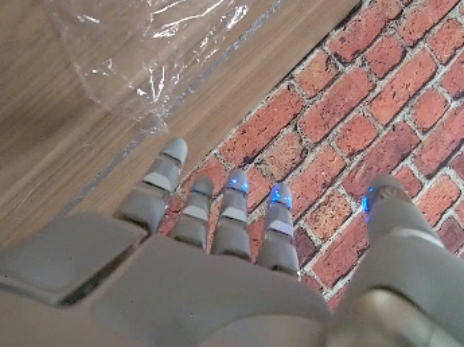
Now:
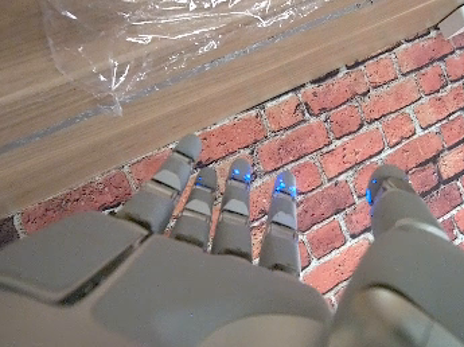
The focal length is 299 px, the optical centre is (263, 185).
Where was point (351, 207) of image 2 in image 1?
[418, 147]
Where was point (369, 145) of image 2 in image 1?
[419, 72]
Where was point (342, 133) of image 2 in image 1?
[385, 71]
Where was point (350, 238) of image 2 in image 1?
[426, 180]
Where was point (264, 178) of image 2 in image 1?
[316, 150]
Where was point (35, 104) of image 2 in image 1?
[81, 151]
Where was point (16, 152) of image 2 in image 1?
[77, 210]
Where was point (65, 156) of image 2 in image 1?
[121, 197]
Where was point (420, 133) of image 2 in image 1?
out of view
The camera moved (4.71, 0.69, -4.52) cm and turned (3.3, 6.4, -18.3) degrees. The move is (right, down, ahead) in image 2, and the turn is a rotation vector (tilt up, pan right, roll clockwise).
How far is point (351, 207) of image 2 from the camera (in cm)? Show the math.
Same point in image 1: (418, 147)
Lens distortion: small
Without the rotation = (418, 147) rotated by (-3.3, -6.4, 18.3) degrees = (379, 208)
Shift in x = 379 − 351 = 28 px
Pixels from centre = 379 − 263 = 116 px
Depth = (focal length × move right − pixels from centre × move ahead) / shift = (299 × 4.71 − 116 × (-4.52)) / 28 = (1408.29 − (-524.32)) / 28 = 1932.61 / 28 = 69.0 cm
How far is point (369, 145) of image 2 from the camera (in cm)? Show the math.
Same point in image 1: (419, 72)
Lens distortion: small, but non-square pixels can throw off triangulation
Depth by eye ≈ 71.0 cm
